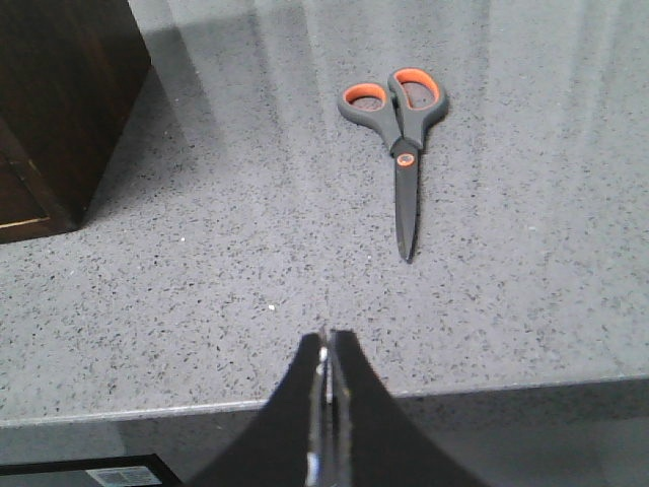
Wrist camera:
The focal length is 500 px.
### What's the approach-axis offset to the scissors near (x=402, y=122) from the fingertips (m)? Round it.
Approximately 0.26 metres.

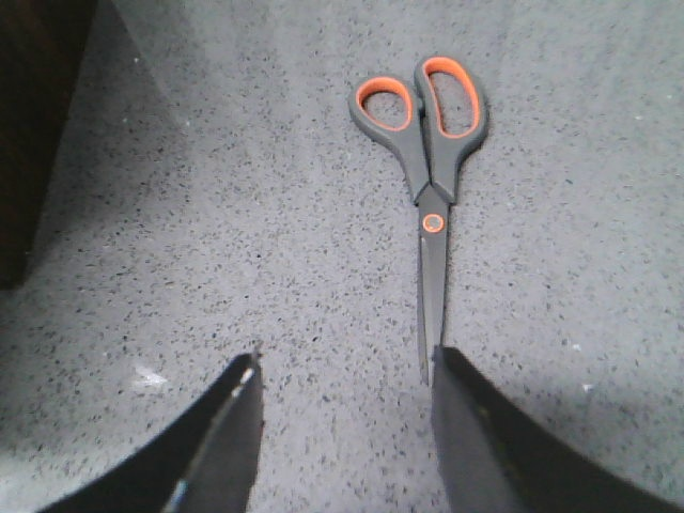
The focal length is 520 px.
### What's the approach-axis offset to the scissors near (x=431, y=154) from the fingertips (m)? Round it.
Approximately 0.20 metres.

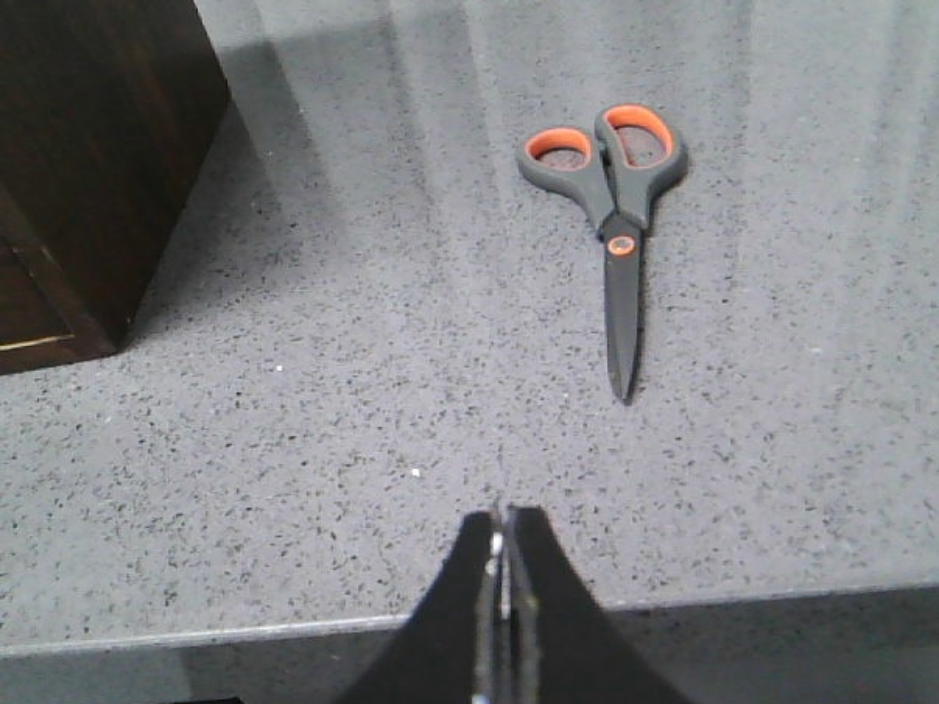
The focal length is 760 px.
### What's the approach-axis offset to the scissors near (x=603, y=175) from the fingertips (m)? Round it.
Approximately 0.27 metres.

